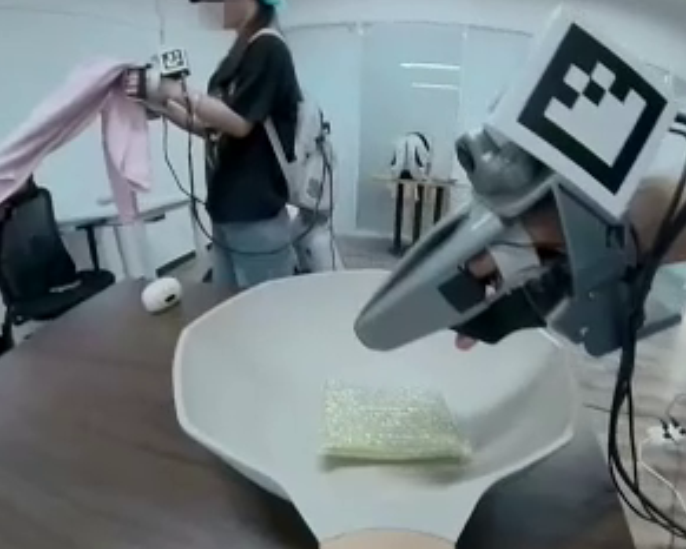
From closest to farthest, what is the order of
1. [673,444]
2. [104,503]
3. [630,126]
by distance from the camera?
[630,126] < [104,503] < [673,444]

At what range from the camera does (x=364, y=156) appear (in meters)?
4.496

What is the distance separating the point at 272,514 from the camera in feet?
0.690

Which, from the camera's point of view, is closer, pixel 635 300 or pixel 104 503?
pixel 635 300

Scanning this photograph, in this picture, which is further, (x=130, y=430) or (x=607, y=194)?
(x=130, y=430)

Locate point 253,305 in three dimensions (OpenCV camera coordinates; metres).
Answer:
(-0.089, 0.028, 0.356)

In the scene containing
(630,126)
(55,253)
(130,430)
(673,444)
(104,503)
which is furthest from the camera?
(55,253)

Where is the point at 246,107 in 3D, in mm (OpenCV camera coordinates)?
(-284, -507, 1088)

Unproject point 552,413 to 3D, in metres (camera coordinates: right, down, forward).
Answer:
(0.148, 0.089, 0.211)

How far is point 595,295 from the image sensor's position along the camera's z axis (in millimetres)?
154

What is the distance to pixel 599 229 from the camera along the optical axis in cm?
13.5

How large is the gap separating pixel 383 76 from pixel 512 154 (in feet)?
15.532

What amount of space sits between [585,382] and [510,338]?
1718 millimetres

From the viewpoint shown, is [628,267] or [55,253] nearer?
[628,267]

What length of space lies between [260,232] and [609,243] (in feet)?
3.877

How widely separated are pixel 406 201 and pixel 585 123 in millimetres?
4228

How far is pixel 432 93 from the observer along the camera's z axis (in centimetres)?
419.8

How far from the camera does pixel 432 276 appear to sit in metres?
0.170

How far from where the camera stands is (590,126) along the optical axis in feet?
0.411

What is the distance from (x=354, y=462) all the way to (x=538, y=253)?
0.200 m

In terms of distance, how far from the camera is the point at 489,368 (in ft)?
1.004

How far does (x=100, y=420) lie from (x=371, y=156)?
4.492 m

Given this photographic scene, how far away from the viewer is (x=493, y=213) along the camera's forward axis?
6.19 inches
